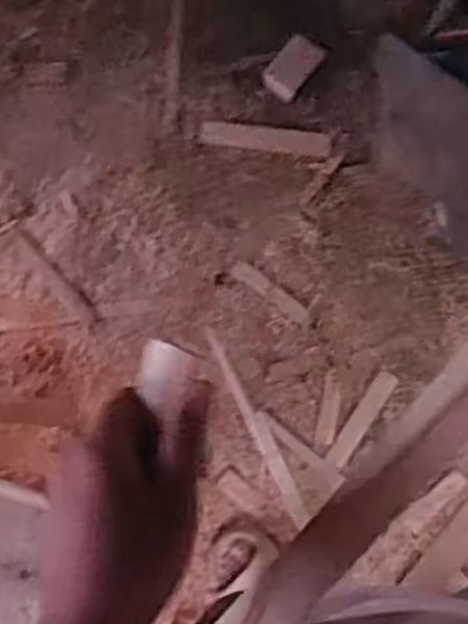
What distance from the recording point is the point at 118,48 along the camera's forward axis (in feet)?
4.713

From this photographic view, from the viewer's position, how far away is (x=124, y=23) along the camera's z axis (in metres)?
1.437

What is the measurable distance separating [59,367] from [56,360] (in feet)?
0.047

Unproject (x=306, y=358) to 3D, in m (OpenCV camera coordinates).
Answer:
(0.119, 0.076, 1.338)

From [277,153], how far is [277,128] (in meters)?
0.045

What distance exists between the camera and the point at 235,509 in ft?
4.250

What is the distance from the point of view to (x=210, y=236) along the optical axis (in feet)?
4.516

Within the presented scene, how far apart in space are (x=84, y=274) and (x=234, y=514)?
0.462 meters

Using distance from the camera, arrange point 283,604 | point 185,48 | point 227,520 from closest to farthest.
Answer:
point 283,604 < point 227,520 < point 185,48

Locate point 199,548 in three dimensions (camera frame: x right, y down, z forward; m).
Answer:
(-0.052, 0.363, 1.273)

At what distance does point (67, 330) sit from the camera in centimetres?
136.9

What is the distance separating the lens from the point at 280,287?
1.341 metres

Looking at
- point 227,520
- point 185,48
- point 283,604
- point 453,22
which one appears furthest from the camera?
point 185,48

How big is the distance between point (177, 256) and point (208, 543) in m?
0.460

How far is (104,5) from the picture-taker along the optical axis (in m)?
1.441

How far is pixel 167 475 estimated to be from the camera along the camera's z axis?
44.5 centimetres

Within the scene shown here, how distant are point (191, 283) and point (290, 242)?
6.98 inches

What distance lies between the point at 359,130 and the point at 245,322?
37.6 centimetres

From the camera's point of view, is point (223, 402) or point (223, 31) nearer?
point (223, 402)

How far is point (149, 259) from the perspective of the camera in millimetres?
1371

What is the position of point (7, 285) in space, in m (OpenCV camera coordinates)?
(-0.378, -0.046, 1.391)

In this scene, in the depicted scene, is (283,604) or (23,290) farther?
(23,290)
